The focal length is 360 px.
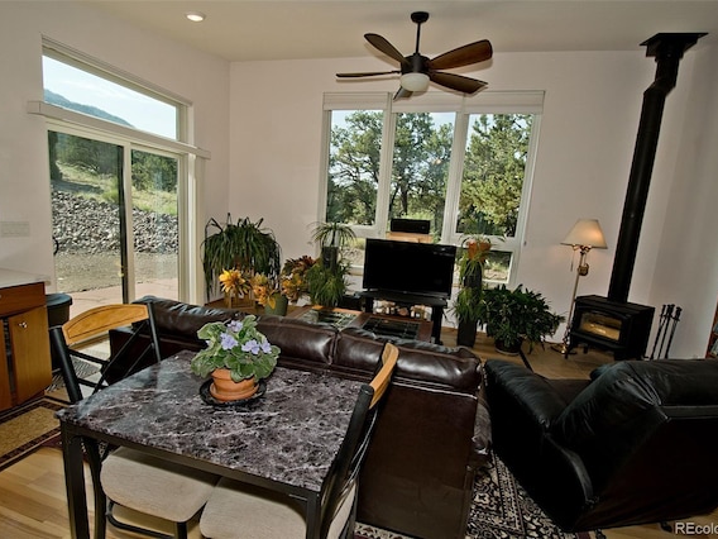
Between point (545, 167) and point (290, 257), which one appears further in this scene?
point (290, 257)

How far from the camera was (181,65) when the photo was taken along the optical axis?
4.09 metres

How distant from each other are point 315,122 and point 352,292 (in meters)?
2.27

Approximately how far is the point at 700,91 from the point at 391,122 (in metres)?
3.09

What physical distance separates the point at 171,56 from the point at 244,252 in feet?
7.57

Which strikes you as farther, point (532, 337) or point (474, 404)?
point (532, 337)

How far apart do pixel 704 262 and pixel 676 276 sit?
367 millimetres

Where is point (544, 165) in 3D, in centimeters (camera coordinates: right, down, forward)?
(212, -120, 418)

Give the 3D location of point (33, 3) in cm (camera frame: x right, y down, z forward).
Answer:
(-248, -202, 270)

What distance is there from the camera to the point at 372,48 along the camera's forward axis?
13.3 feet

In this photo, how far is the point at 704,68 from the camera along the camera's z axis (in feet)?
11.7

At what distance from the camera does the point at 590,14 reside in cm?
310

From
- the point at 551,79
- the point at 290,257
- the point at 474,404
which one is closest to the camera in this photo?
the point at 474,404

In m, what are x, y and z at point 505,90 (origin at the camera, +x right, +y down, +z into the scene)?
(1.66, -2.04, 4.14)

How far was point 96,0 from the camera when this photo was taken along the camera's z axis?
3056 mm

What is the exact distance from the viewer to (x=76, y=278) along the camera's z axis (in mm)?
3367

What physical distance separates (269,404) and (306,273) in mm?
2800

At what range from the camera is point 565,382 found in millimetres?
2287

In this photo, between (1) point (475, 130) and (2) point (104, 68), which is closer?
(2) point (104, 68)

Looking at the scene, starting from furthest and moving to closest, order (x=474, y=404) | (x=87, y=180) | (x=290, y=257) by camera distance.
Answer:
(x=290, y=257) > (x=87, y=180) > (x=474, y=404)

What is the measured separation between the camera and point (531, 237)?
14.2ft

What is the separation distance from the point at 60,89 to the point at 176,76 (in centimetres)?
129

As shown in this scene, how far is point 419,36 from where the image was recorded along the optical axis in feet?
11.1
